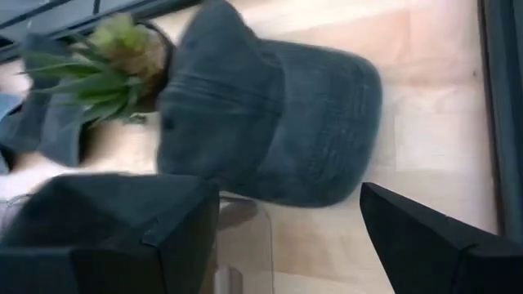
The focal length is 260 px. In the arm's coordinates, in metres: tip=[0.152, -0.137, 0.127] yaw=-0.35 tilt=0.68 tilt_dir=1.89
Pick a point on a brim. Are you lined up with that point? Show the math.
Brim: pixel (307, 175)
Spot straight below the gripper: (338, 191)
Error right in the picture ~ -0.022 m
Error up in the picture ~ 0.012 m
Picture right, in the arm's axes = (cos(yaw), sin(yaw)) = (cos(-0.35), sin(-0.35)) = (0.939, -0.343)
Picture up, in the arm's axes = (-sin(yaw), cos(yaw)) = (0.343, 0.939)
Move = error right * picture right + error up * picture up = -0.022 * (0.939, -0.343) + 0.012 * (0.343, 0.939) = (-0.017, 0.019) m
Target = tip + move = (0.152, -0.137) + (-0.017, 0.019) = (0.135, -0.118) m
Length of the move = sqrt((-0.017)**2 + 0.019**2) = 0.025 m
Lined up (within 0.02 m)? 0.025 >= 0.02, so no
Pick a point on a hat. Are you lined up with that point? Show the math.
Hat: pixel (271, 102)
Spot straight below the gripper: (338, 191)
Error right in the picture ~ -0.045 m
Error up in the picture ~ 0.072 m
Picture right, in the arm's axes = (cos(yaw), sin(yaw)) = (cos(-0.35), sin(-0.35)) = (0.939, -0.343)
Picture up, in the arm's axes = (-sin(yaw), cos(yaw)) = (0.343, 0.939)
Move = error right * picture right + error up * picture up = -0.045 * (0.939, -0.343) + 0.072 * (0.343, 0.939) = (-0.018, 0.083) m
Target = tip + move = (0.152, -0.137) + (-0.018, 0.083) = (0.134, -0.054) m
Length of the move = sqrt((-0.018)**2 + 0.083**2) = 0.085 m
Lined up (within 0.02 m)? 0.085 >= 0.02, so no
